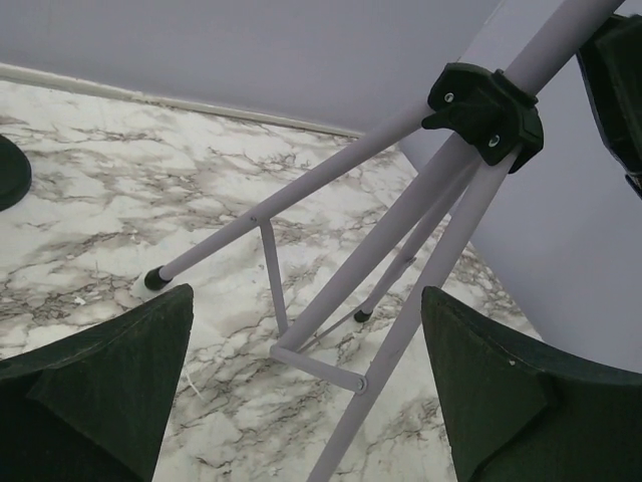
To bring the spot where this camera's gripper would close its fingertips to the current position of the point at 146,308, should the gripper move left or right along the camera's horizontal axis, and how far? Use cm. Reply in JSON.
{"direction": "left", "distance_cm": 4.7}

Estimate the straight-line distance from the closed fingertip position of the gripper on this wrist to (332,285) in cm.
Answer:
13.5

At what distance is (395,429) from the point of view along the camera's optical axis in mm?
403

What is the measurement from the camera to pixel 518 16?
0.69 m

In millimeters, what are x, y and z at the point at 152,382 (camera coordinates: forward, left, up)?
(113, 50, -39)

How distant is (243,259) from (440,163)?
0.29 m

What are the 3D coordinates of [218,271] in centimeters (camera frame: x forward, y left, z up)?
(42.3, 11.4, -2.8)

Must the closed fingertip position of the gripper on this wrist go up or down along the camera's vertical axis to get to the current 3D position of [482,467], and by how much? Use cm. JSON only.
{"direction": "down", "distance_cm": 3.4}

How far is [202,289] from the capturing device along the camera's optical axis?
398mm

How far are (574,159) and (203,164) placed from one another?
0.58 m

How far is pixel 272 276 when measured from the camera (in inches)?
12.87

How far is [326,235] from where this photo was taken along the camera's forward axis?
550 millimetres

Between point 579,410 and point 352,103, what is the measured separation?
771 mm

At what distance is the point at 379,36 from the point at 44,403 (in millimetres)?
726

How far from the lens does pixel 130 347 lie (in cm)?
10.0

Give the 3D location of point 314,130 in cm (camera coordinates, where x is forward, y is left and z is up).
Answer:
(73.5, 1.9, 21.7)

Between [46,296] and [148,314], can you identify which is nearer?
[148,314]

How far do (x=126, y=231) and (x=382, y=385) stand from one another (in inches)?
11.97

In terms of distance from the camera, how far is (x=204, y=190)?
0.49m

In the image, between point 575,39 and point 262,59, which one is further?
point 262,59

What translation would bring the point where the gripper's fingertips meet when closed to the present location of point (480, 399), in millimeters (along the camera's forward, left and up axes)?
(-55, -44, -18)

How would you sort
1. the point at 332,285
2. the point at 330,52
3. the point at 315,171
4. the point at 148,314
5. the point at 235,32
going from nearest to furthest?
the point at 148,314 < the point at 315,171 < the point at 332,285 < the point at 235,32 < the point at 330,52

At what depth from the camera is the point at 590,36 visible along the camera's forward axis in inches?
6.31

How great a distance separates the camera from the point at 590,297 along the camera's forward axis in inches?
24.41

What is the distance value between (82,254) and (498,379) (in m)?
0.38

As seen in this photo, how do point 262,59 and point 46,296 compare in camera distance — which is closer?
point 46,296

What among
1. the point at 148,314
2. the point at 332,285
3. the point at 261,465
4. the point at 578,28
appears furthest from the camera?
the point at 261,465
